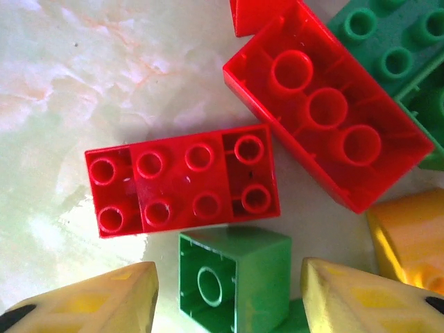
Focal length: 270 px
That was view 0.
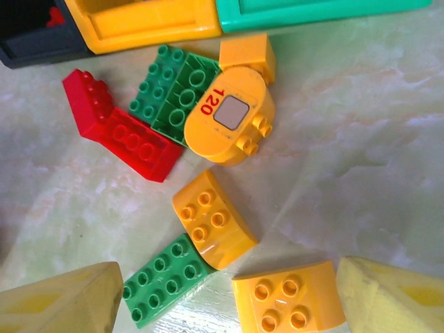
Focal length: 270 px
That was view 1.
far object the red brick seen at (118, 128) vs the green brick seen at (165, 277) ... The red brick.
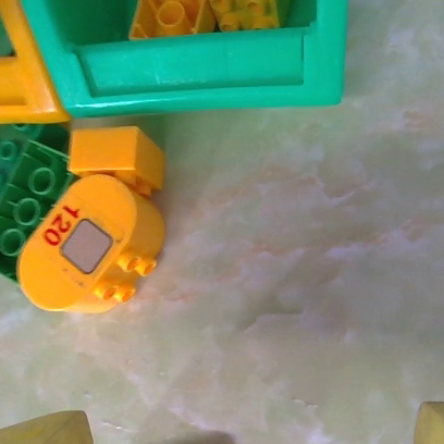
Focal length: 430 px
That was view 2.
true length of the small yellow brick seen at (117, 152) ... 1.6 inches.
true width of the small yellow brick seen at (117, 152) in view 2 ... 0.9 inches.
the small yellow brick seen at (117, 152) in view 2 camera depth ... 7.1 inches.
